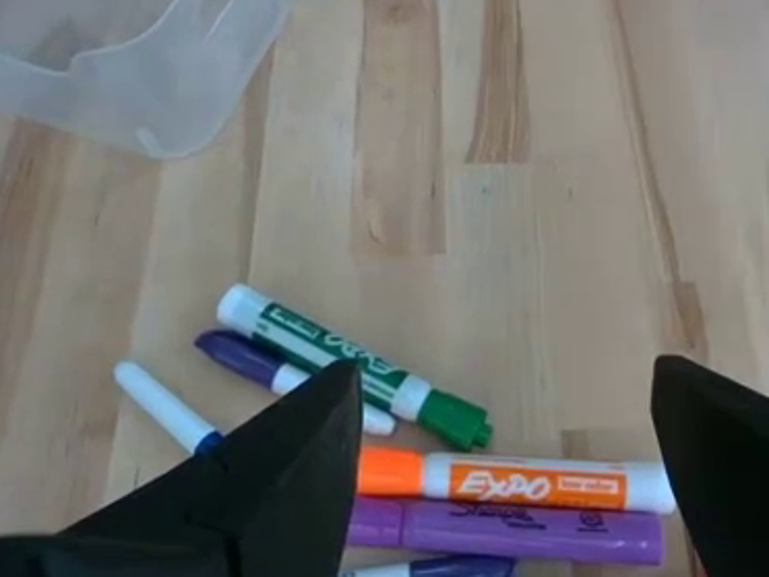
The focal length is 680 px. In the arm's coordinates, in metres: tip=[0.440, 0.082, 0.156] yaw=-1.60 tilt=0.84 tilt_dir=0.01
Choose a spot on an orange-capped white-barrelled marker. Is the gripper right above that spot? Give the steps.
Orange-capped white-barrelled marker: pixel (612, 487)
Going straight down, the gripper lands at: (505, 520)
Gap right in the picture ≈ 0.039 m
Gap up in the picture ≈ 0.011 m
Picture right, in the arm's axes = (cos(yaw), sin(yaw)) = (cos(-1.60), sin(-1.60)) = (-0.029, -1.000)
Picture up, in the arm's axes = (-sin(yaw), cos(yaw)) = (1.000, -0.029)
Move = gap right · picture right + gap up · picture up = 0.039 · (-0.029, -1.000) + 0.011 · (1.000, -0.029) = (0.010, -0.039) m
Target = tip + move = (0.440, 0.082) + (0.010, -0.039) = (0.450, 0.043) m
Length of the move = √(0.010² + (-0.039)²) = 0.040 m
Lined up (within 0.02 m)? 0.040 ≥ 0.02, so no
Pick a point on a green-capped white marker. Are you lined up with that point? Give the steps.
Green-capped white marker: pixel (395, 389)
Going straight down, the gripper lands at: (505, 520)
Gap right in the picture ≈ -0.041 m
Gap up in the picture ≈ 0.047 m
Picture right, in the arm's axes = (cos(yaw), sin(yaw)) = (cos(-1.60), sin(-1.60)) = (-0.029, -1.000)
Picture up, in the arm's axes = (-sin(yaw), cos(yaw)) = (1.000, -0.029)
Move = gap right · picture right + gap up · picture up = -0.041 · (-0.029, -1.000) + 0.047 · (1.000, -0.029) = (0.048, 0.040) m
Target = tip + move = (0.440, 0.082) + (0.048, 0.040) = (0.488, 0.122) m
Length of the move = √(0.048² + 0.040²) = 0.062 m
Lined up (within 0.02 m)? 0.062 ≥ 0.02, so no
